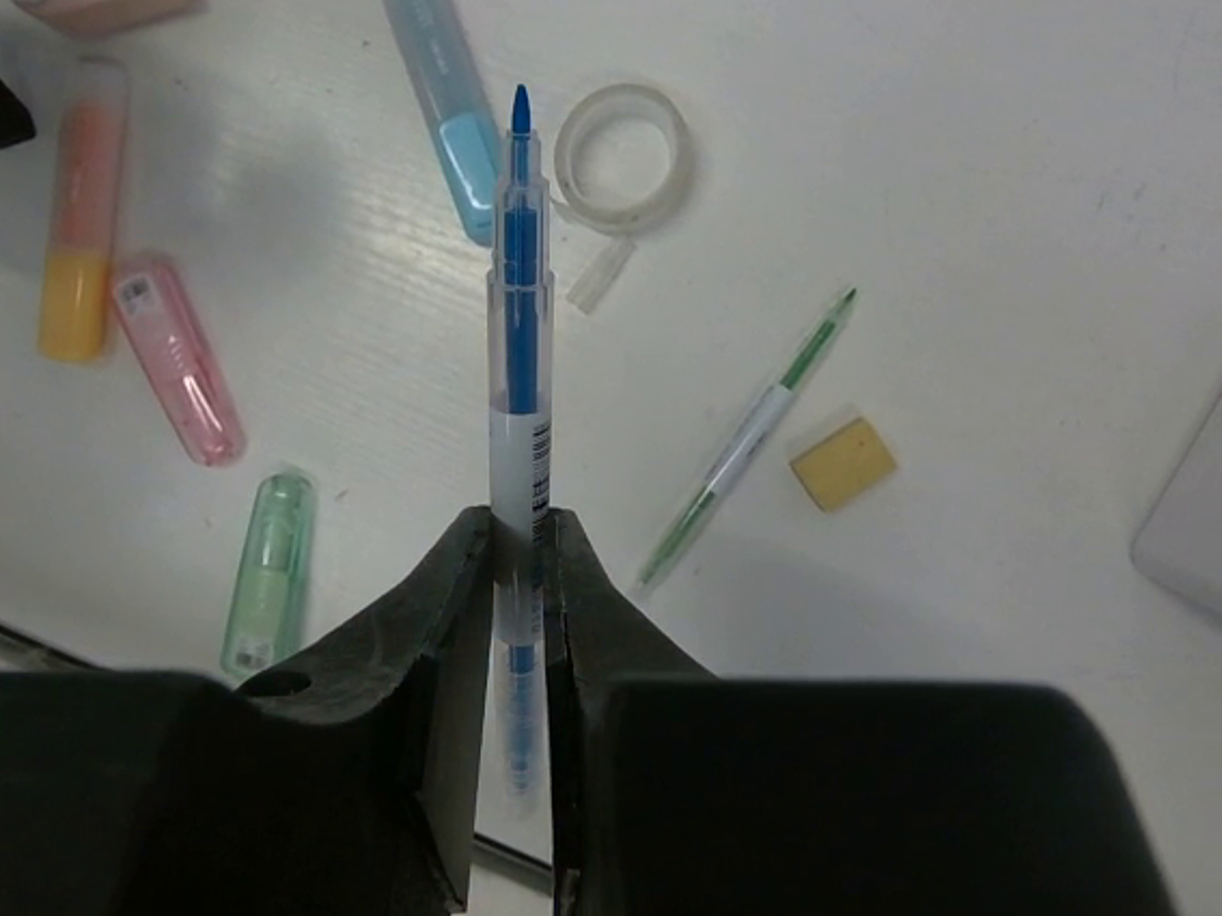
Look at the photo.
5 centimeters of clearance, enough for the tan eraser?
Yep
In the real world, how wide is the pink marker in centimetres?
Approx. 2.6 centimeters
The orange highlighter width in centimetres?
Approx. 2.2 centimeters
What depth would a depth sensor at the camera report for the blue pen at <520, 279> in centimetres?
Approx. 12.0 centimeters
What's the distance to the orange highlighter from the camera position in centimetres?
Approx. 32.9 centimeters
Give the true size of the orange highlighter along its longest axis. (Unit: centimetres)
Approx. 12.3 centimeters
